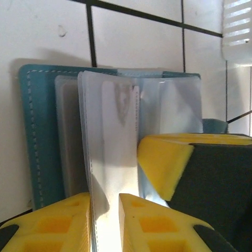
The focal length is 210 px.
Input: Homework: in the wrist camera image, how far above or below the gripper axis is the card holder @ (x=42, y=142) (cm)? Count up as positive.
Output: 2.5
Input: In gripper-forward terms, how far away is the card holder @ (x=42, y=142) from the tips (cm)?
Output: 1.2
Input: Is the card holder @ (x=42, y=142) right of the gripper or left of it?
Output: left
